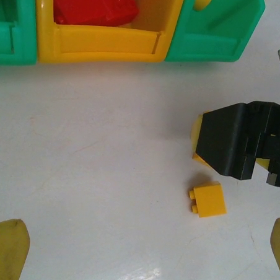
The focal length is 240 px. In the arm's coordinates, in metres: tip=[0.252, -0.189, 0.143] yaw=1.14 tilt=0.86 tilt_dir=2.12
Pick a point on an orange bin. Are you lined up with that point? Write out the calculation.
Orange bin: pixel (102, 45)
Going straight down, the gripper lands at: (64, 215)
Offset right in the picture ≈ 0.010 m
Offset up in the picture ≈ 0.134 m
Picture right, in the arm's axes = (cos(yaw), sin(yaw)) = (cos(1.14), sin(1.14)) = (0.418, 0.909)
Picture up, in the arm's axes = (-sin(yaw), cos(yaw)) = (-0.909, 0.418)
Move = offset right × picture right + offset up × picture up = 0.010 × (0.418, 0.909) + 0.134 × (-0.909, 0.418) = (-0.118, 0.065) m
Target = tip + move = (0.252, -0.189) + (-0.118, 0.065) = (0.134, -0.124) m
Distance to move = √((-0.118)² + 0.065²) = 0.135 m
Lined up (within 0.02 m)? 0.135 ≥ 0.02, so no
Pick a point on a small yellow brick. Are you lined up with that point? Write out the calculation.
Small yellow brick: pixel (208, 199)
Going straight down, the gripper lands at: (64, 215)
Offset right in the picture ≈ 0.143 m
Offset up in the picture ≈ 0.012 m
Picture right, in the arm's axes = (cos(yaw), sin(yaw)) = (cos(1.14), sin(1.14)) = (0.418, 0.909)
Picture up, in the arm's axes = (-sin(yaw), cos(yaw)) = (-0.909, 0.418)
Move = offset right × picture right + offset up × picture up = 0.143 × (0.418, 0.909) + 0.012 × (-0.909, 0.418) = (0.049, 0.135) m
Target = tip + move = (0.252, -0.189) + (0.049, 0.135) = (0.301, -0.054) m
Distance to move = √(0.049² + 0.135²) = 0.144 m
Lined up (within 0.02 m)? 0.144 ≥ 0.02, so no
